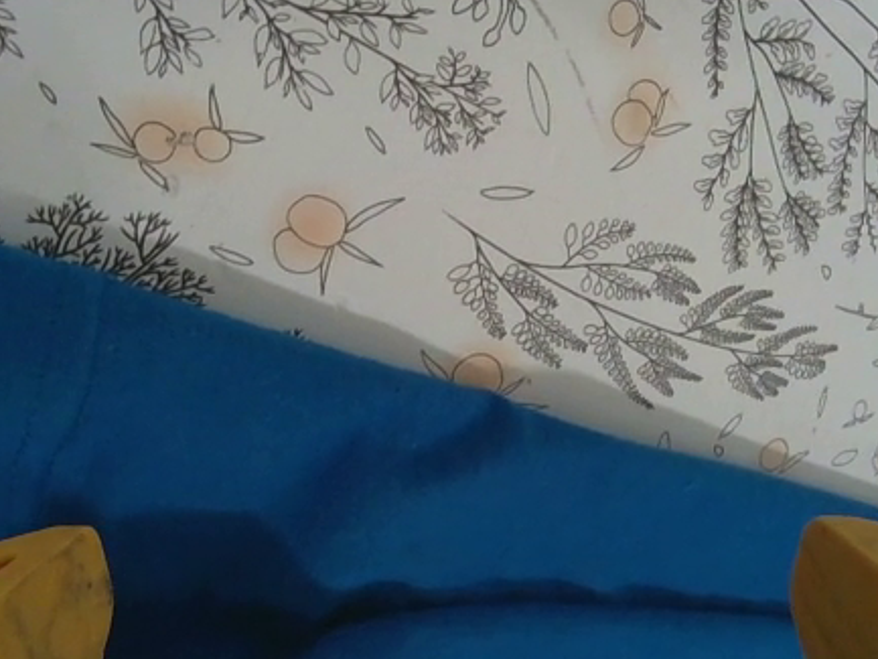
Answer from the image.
the blue cloth at pixel [368, 554] side-to-side offset: 1.5 centimetres to the left
range to the blue cloth at pixel [368, 554]: 15.4 centimetres
